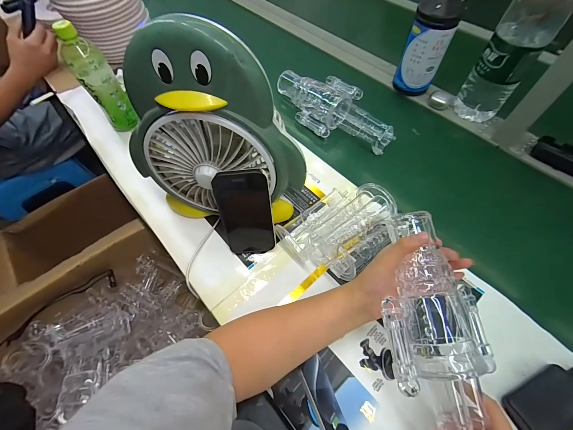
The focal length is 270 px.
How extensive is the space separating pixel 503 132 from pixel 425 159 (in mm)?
191

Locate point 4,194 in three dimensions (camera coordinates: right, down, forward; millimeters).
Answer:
(-947, -69, 893)

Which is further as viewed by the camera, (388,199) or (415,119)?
(415,119)

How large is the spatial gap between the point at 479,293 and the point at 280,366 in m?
0.314

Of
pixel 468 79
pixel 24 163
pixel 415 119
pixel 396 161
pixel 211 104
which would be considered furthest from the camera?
pixel 24 163

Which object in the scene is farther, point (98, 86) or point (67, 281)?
point (67, 281)

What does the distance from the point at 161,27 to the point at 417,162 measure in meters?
0.702

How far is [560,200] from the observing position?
0.497m

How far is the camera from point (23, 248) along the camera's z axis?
94.2 centimetres

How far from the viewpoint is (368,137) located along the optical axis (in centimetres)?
55.9

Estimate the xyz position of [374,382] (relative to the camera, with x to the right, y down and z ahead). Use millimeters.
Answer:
(115, 220, 348)

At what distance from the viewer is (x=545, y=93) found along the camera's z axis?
479mm

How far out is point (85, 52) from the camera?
482mm

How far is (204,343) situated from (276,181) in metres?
0.228

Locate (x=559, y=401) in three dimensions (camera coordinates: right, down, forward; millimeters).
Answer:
(325, 222, 316)

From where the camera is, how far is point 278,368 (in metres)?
0.316

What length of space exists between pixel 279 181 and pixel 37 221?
3.459 feet

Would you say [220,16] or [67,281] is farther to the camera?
[220,16]

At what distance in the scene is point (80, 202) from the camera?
0.999m

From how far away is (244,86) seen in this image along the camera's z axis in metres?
0.292

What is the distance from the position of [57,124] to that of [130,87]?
0.846 metres

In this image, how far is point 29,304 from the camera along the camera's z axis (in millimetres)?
562

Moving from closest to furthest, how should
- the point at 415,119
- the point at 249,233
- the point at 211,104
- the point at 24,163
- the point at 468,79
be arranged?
1. the point at 211,104
2. the point at 249,233
3. the point at 468,79
4. the point at 415,119
5. the point at 24,163
